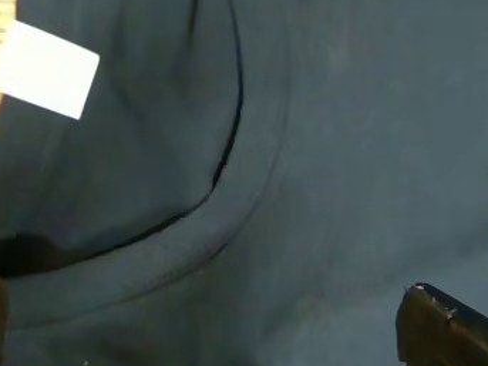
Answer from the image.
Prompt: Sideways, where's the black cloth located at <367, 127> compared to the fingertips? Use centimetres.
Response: 6.9 centimetres right

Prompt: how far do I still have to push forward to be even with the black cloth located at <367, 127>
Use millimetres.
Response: 108 millimetres

